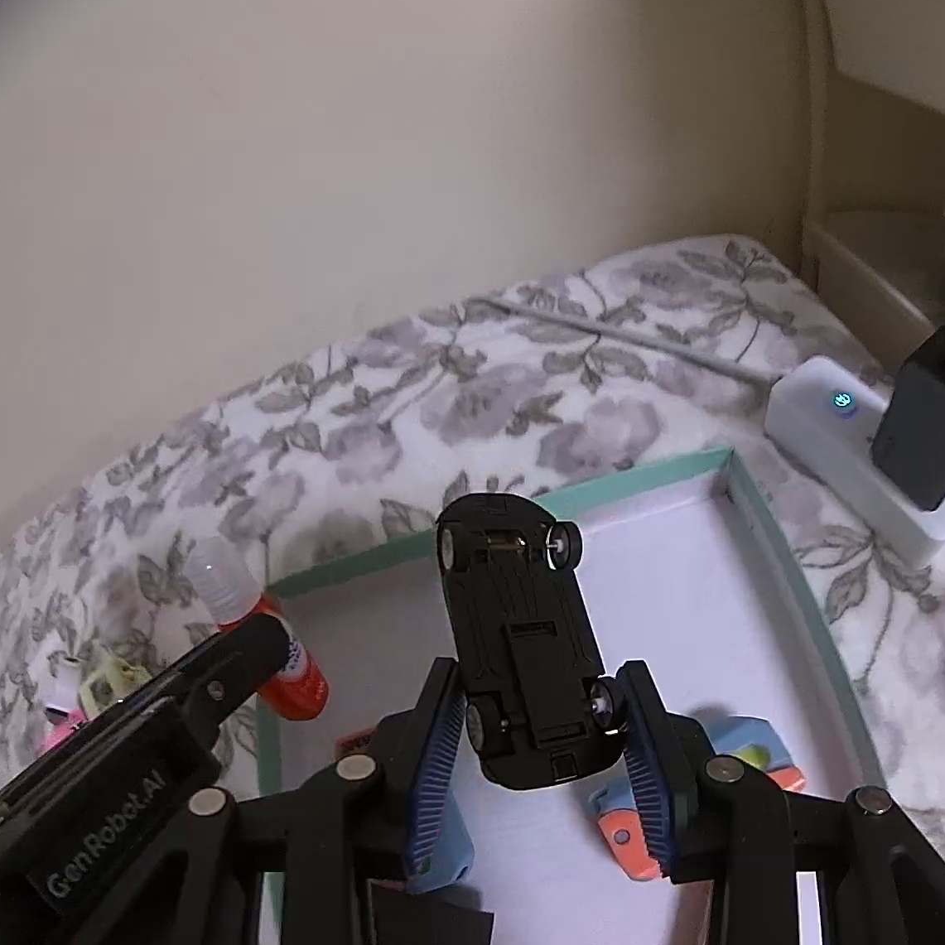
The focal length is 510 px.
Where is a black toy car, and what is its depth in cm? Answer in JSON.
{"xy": [545, 719], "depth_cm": 10.2}
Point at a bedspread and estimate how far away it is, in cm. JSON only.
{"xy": [338, 453], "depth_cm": 29.7}
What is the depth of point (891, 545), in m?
0.195
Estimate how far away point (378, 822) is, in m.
0.068
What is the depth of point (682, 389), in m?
0.266
